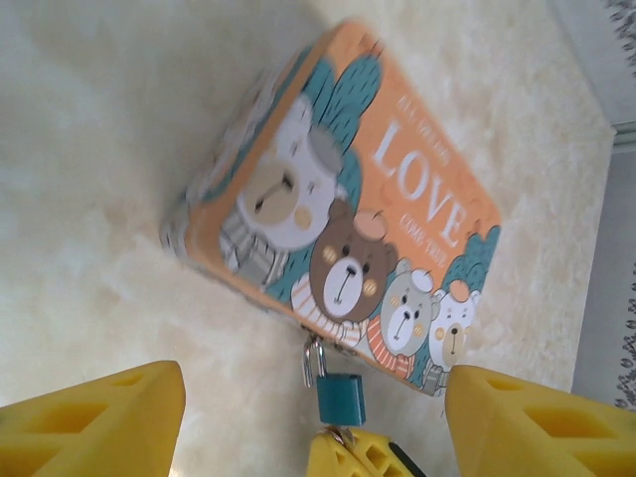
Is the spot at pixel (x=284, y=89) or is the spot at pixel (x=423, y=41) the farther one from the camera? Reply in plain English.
the spot at pixel (x=423, y=41)
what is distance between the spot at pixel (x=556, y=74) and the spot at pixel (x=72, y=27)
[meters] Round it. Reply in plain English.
I get 0.54m.
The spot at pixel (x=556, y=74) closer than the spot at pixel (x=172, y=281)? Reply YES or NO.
NO
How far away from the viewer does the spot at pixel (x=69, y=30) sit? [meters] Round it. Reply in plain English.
Around 0.17m.
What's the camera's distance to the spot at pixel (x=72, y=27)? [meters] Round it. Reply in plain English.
Somewhere near 0.17m.
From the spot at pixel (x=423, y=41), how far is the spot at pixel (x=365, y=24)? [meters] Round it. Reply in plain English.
They're about 0.07m apart.
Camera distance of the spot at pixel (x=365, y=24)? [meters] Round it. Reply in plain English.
It's 0.28m away.
